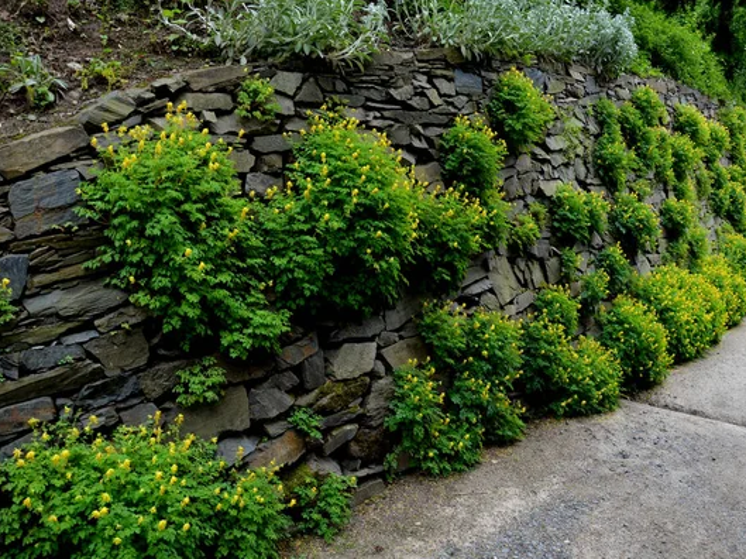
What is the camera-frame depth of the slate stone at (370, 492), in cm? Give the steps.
Opposite edges: (352, 502), (385, 483)
True size parallel to the image plane ≈ 25.5 cm
Apparent size = √((385 − 352)² + (502 − 483)²) = 38 px
Focal length ≈ 600 px
Distance = focal length × true size ÷ apparent size = 600 × 25.5 ÷ 38 = 402.6 cm
